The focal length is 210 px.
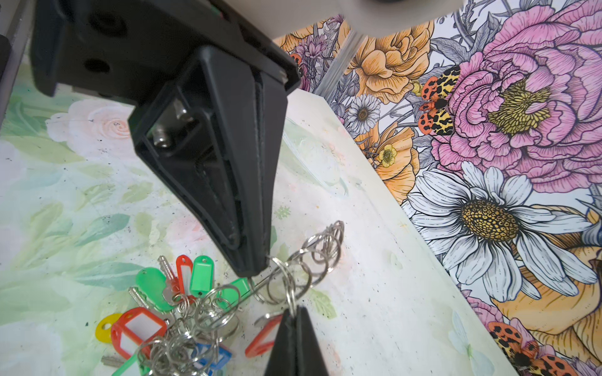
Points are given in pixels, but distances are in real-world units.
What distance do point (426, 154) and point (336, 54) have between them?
451mm

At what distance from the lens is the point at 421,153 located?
1.922ft

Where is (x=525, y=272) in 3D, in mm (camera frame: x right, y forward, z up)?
(480, 439, -142)

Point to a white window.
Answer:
(138, 328)

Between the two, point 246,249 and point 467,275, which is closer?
point 246,249

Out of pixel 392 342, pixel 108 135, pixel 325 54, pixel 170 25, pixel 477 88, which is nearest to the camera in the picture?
pixel 170 25

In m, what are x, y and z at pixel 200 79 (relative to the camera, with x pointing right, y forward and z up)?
(-0.033, 0.075, 0.040)

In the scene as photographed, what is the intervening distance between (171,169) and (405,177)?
2.126ft

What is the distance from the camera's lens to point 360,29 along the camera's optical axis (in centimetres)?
7.0

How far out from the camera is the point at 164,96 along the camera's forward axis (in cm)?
8.1

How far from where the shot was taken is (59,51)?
6.4 centimetres

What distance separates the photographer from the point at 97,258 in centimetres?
20.3

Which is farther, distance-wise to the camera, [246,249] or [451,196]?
[451,196]

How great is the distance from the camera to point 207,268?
24.0 centimetres

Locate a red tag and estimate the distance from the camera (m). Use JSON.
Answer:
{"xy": [260, 340], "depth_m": 0.225}

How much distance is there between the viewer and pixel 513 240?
45.0cm

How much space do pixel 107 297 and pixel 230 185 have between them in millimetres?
201

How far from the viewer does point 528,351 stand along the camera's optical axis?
44.0 centimetres

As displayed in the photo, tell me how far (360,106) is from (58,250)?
0.78m
